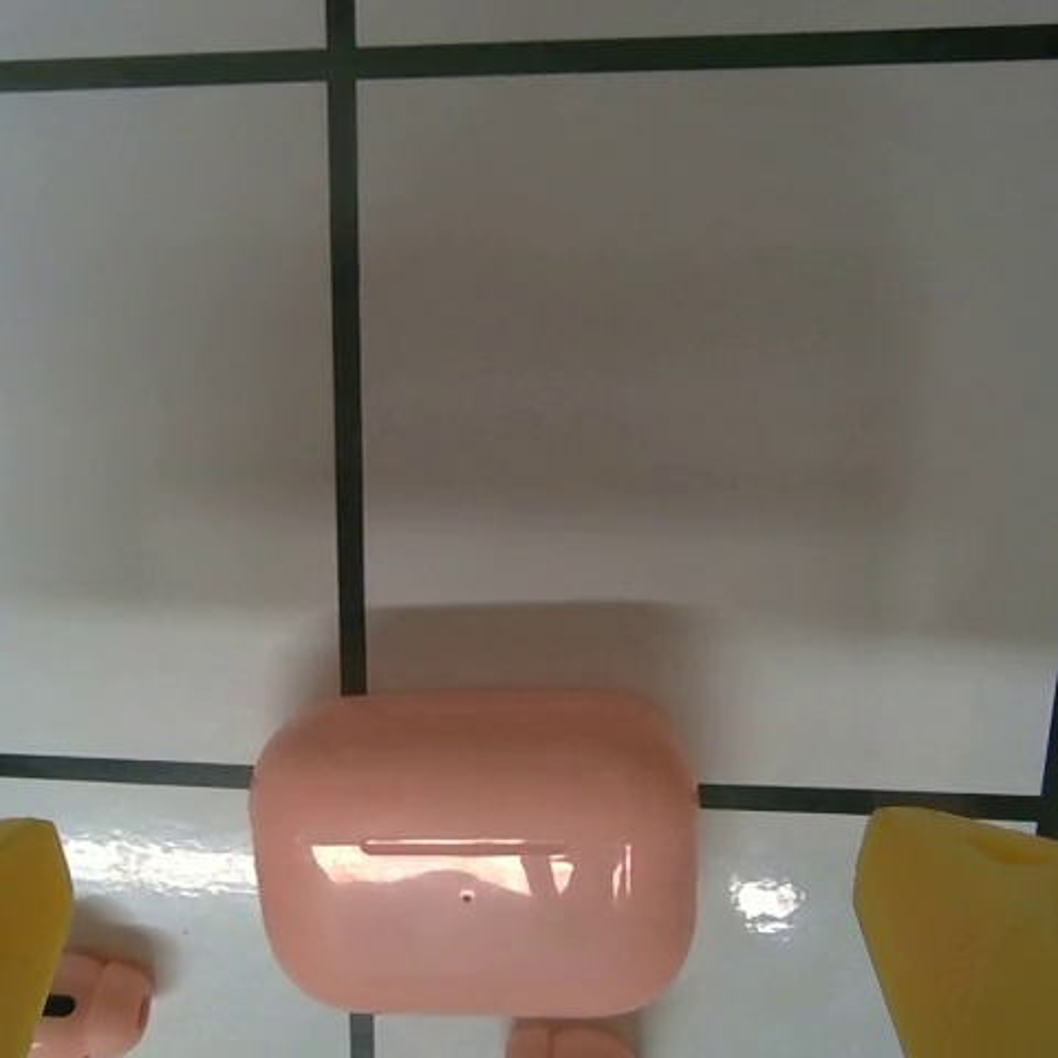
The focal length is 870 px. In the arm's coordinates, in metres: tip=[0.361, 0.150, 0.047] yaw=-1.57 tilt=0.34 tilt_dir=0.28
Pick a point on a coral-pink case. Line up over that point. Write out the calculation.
Coral-pink case: pixel (472, 847)
Spot straight below the gripper: (470, 795)
Error right in the picture ≈ 0.000 m
Error up in the picture ≈ -0.007 m
Picture right, in the arm's axes = (cos(yaw), sin(yaw)) = (cos(-1.57), sin(-1.57)) = (0.001, -1.000)
Picture up, in the arm's axes = (-sin(yaw), cos(yaw)) = (1.000, 0.001)
Move = error right × picture right + error up × picture up = 0.000 × (0.001, -1.000) + (-0.007) × (1.000, 0.001) = (-0.007, 0.000) m
New position = tip + move = (0.361, 0.150) + (-0.007, 0.000) = (0.354, 0.150) m
Length of the move = √((-0.007)² + 0.000²) = 0.007 m
Lined up to begin with (within 0.02 m)? 0.007 < 0.02, so yes
